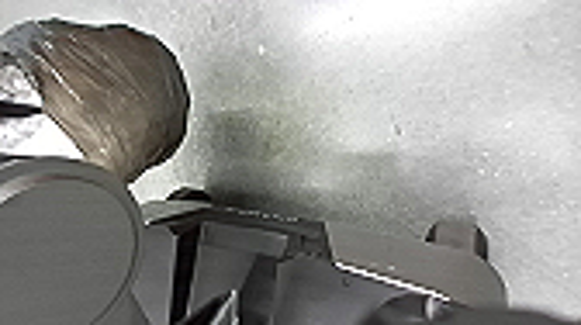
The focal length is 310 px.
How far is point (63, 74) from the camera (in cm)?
42.8
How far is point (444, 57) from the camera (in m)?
0.527
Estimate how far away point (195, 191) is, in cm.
73.7
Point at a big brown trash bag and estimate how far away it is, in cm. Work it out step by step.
Location: (102, 70)
Endpoints: (56, 123), (151, 37)
Apparent size = sqrt((151 - 56)**2 + (123 - 37)**2) = 128 px
True size ~ 20.0 cm
Distance = focal length * true size / apparent size = 310 * 20.0 / 128 = 48.4 cm
